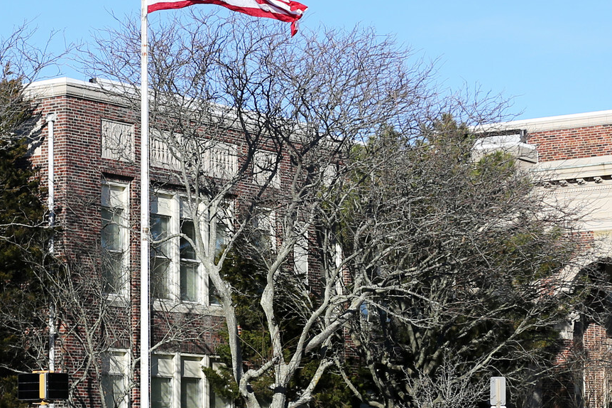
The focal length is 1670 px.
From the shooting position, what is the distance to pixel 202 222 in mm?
35269

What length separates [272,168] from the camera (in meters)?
36.1

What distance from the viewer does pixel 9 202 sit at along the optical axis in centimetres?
3527

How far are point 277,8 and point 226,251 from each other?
23.1 ft

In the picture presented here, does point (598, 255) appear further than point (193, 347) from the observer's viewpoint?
Yes

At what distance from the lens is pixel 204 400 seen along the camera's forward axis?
1591 inches

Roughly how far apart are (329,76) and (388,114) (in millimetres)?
1731

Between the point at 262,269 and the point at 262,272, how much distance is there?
0.30 m

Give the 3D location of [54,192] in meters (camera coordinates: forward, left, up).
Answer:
(36.94, 5.59, 0.25)

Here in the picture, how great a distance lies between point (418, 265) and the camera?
1448 inches

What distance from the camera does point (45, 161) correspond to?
1461 inches

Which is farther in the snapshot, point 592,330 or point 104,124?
point 592,330

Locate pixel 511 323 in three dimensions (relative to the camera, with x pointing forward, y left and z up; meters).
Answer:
(40.69, -4.89, -2.85)

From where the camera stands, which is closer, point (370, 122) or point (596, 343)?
point (370, 122)

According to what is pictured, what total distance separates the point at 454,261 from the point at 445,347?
3941 mm

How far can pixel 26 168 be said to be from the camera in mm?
36270

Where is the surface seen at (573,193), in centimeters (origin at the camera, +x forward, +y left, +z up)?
(5160, -803, 31)

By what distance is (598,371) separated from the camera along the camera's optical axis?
4954 centimetres

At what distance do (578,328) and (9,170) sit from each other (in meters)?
20.2

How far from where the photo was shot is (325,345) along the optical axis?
39.2 metres

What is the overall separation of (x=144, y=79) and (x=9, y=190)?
7264 millimetres
